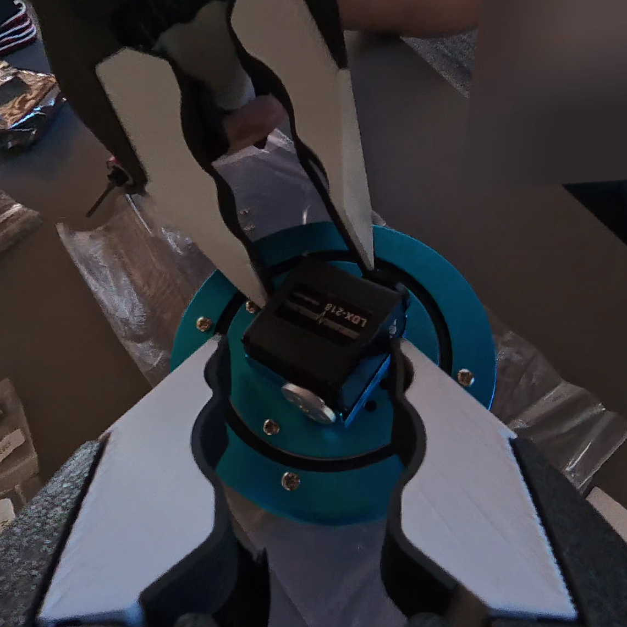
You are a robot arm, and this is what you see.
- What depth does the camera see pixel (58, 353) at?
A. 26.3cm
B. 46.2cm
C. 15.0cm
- A.
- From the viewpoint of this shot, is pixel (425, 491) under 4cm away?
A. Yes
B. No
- B.
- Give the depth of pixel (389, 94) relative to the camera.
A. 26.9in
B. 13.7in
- B.
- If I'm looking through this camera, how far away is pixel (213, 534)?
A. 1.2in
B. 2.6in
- B.
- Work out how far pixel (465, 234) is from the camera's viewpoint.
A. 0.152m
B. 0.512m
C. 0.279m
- C.
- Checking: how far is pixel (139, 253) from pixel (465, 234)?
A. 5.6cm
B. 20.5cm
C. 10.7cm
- B.
